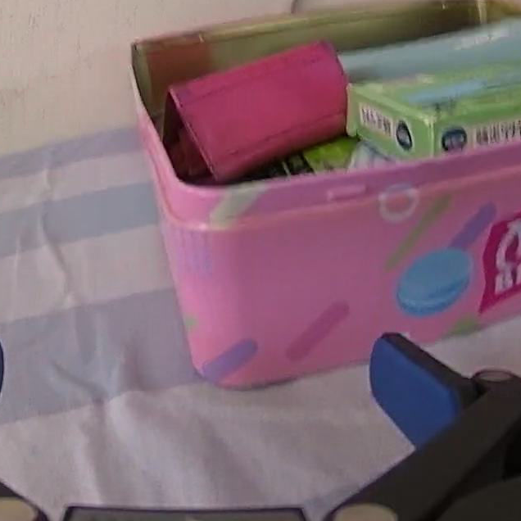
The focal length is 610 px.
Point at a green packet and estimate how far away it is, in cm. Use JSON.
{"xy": [428, 115], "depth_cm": 22.5}
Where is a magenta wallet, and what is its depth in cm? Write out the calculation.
Position in the image: (237, 119)
Endpoints: (241, 65), (270, 160)
Apparent span = sqrt((270 - 241)^2 + (160 - 65)^2) = 99 px
True span: about 4.8 cm
Distance = focal length * true span / apparent span = 610 * 4.8 / 99 = 29.6 cm
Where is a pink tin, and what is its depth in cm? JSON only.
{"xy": [287, 274], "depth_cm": 16.6}
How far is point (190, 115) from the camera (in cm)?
27.4
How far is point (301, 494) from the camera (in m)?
0.14
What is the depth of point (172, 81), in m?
0.43
